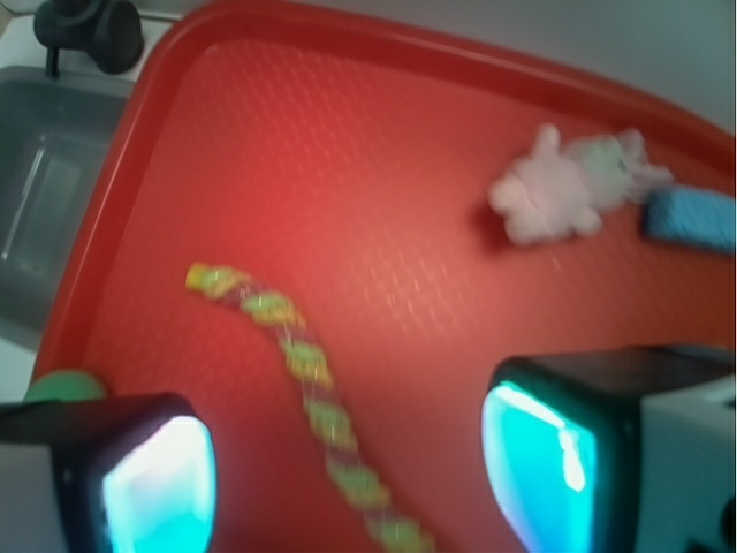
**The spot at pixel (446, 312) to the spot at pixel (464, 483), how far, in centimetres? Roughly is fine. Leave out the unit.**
9

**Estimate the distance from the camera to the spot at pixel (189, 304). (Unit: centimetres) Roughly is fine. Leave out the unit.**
20

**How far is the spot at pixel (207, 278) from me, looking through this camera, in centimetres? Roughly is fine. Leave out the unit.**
20

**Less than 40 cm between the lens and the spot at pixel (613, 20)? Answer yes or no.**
Yes.

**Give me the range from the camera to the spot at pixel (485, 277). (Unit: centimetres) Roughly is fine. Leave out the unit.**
20

